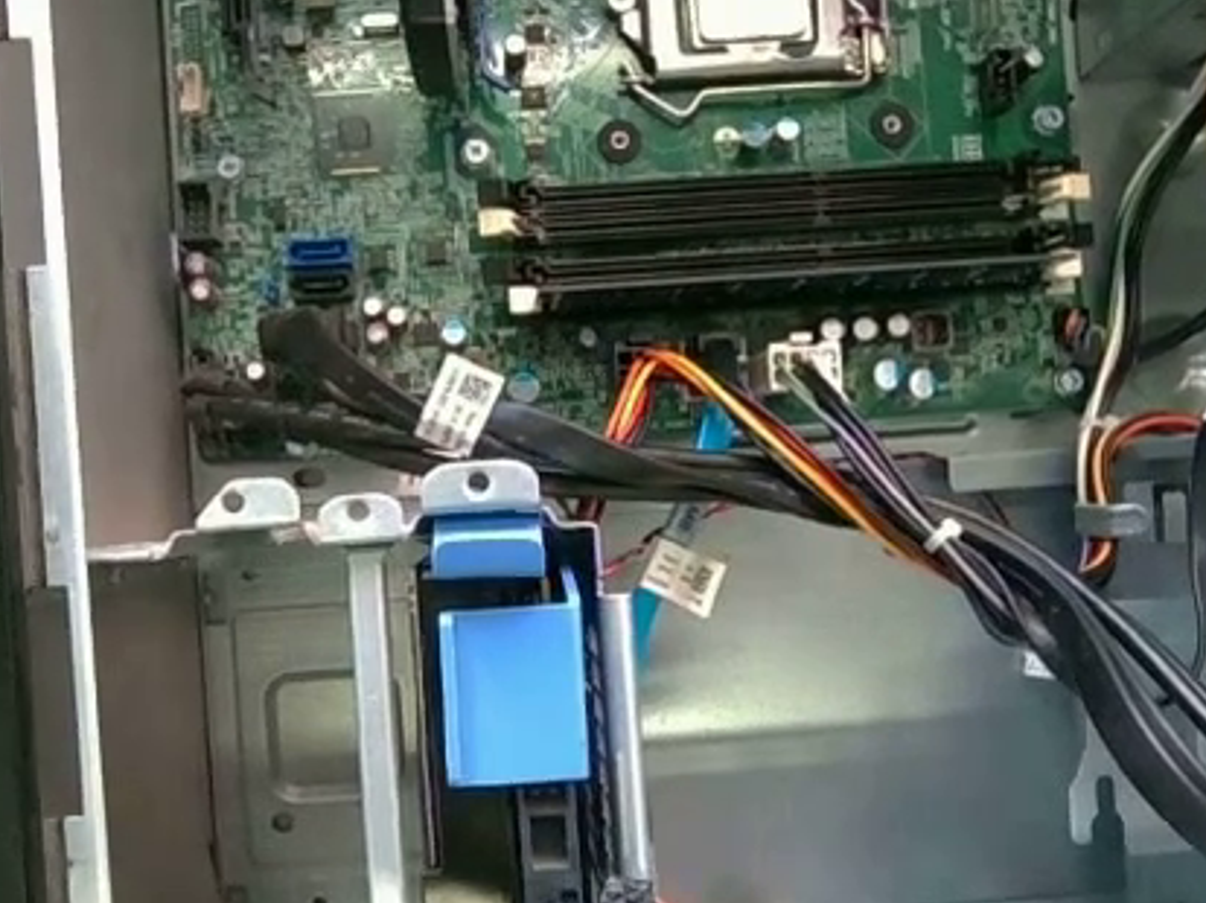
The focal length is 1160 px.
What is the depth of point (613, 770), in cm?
18.3
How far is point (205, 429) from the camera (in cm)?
30.2
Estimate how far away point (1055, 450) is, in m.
0.32
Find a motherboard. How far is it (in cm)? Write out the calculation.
Position in the image: (557, 85)
Edges: (173, 110), (1067, 110)
Size in the image = 1067 - 173 = 894 px
Real size ~ 24.5 cm
Distance = focal length * real size / size in the image = 1160 * 24.5 / 894 = 31.8 cm
